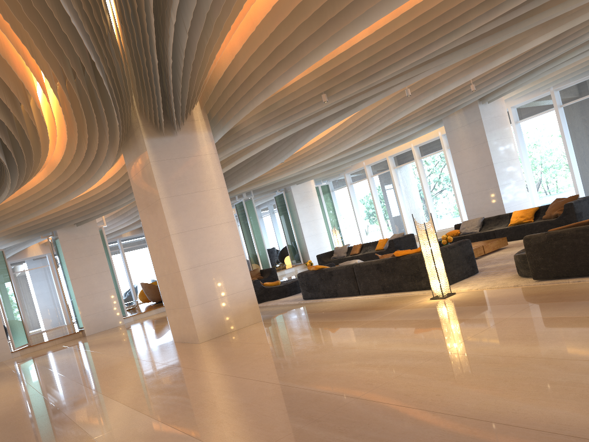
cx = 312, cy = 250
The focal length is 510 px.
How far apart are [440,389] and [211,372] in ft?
10.8

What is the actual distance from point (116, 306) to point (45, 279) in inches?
312

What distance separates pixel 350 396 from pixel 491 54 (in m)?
8.03

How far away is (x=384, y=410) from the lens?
11.3 ft

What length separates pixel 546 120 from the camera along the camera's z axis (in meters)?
15.0

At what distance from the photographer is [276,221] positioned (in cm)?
2811

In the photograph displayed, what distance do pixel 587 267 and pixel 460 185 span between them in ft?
30.8

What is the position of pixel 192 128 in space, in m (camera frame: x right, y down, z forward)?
(-2.10, -2.15, 8.95)

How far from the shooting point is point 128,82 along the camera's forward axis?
785 cm

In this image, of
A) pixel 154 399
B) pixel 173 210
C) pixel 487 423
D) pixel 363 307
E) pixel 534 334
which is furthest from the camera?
pixel 173 210

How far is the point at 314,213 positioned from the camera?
22082 millimetres

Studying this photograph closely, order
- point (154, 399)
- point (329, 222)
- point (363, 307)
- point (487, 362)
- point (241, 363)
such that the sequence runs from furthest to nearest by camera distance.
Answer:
point (329, 222)
point (363, 307)
point (241, 363)
point (154, 399)
point (487, 362)

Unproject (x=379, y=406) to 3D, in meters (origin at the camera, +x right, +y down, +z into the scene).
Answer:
(0.46, 1.08, 3.53)

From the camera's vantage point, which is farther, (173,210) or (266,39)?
(173,210)

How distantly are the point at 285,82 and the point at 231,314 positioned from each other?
3997 millimetres

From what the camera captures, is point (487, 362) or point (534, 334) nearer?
point (487, 362)

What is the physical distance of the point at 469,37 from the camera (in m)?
7.68

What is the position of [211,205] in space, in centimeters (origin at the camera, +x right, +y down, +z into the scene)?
(-177, -79, 896)

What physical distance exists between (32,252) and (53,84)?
17786 mm

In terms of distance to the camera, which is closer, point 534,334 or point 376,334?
point 534,334

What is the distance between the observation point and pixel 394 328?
582 cm

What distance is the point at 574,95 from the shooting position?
14.3 m

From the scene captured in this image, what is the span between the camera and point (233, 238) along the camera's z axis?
29.9 feet
